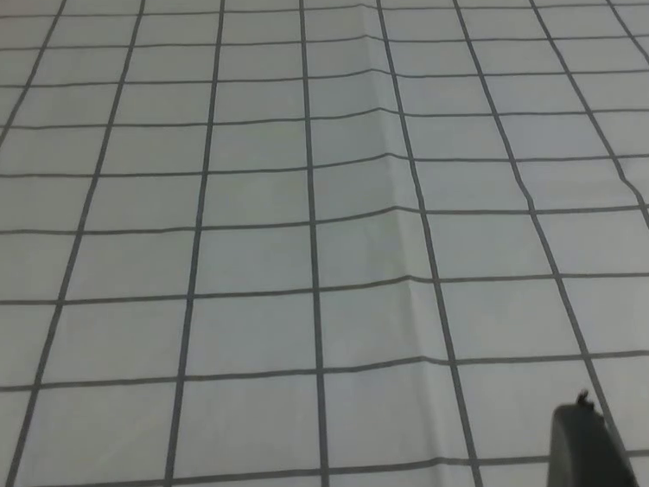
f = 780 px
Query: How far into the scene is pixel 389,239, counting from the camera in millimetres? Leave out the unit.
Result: 331
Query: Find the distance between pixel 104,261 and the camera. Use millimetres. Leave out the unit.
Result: 325
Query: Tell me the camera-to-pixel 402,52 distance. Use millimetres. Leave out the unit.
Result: 448
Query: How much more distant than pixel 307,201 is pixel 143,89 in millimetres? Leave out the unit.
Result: 71
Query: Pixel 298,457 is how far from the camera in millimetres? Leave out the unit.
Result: 255
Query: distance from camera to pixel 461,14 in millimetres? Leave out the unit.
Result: 482
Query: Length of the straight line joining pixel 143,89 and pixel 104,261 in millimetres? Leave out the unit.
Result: 133
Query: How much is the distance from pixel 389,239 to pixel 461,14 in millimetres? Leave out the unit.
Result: 212
